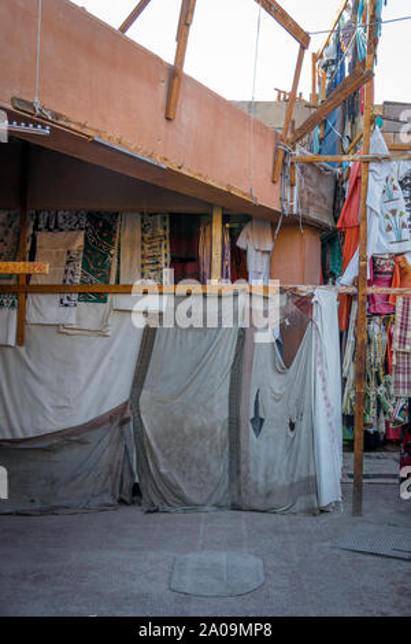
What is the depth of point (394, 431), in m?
9.61
